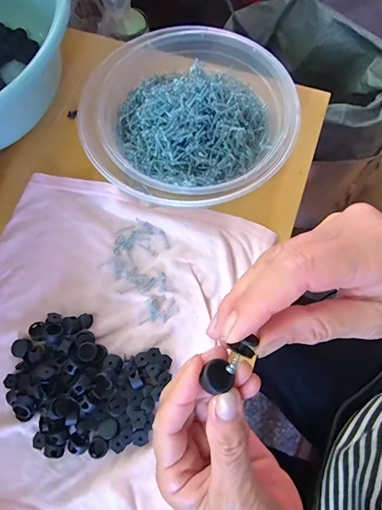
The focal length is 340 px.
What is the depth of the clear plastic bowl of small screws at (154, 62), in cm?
36.4
